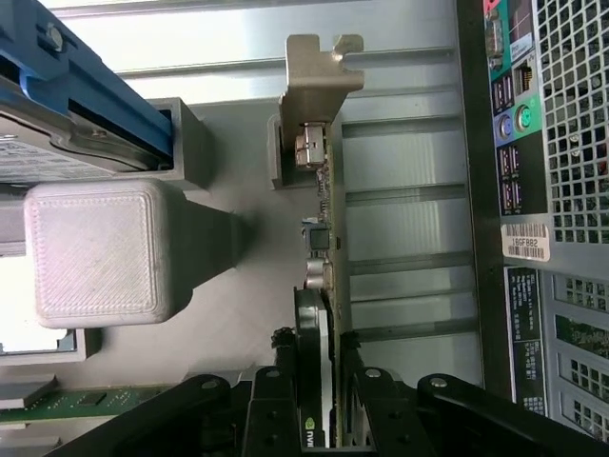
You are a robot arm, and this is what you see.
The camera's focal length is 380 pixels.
1. Quick one: depth of point x=246, y=149?
The depth of point x=246, y=149 is 213 millimeters.
2. Need depth of point x=142, y=382 from the camera.
From the lens, point x=142, y=382 is about 210 millimeters away.
3. I'd like the distance from the camera to point x=122, y=238.
Along the camera's viewing axis, point x=122, y=238 is 71 millimeters out.
4. Does point x=273, y=110 or point x=552, y=146 sit farther from the camera?
Of point x=273, y=110 and point x=552, y=146, the camera is farther from point x=273, y=110.
5. Depth-wise, point x=234, y=106 or point x=570, y=200: which comes first?
In this photo, of point x=234, y=106 and point x=570, y=200, the one closer to the camera is point x=570, y=200.
